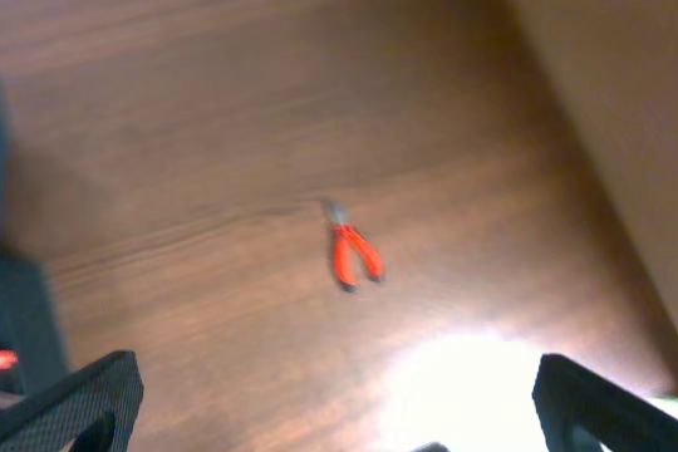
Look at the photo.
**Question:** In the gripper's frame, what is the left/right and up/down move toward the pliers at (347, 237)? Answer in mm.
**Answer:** Right by 10 millimeters; down by 152 millimeters.

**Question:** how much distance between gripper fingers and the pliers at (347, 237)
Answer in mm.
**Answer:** 407 millimeters.

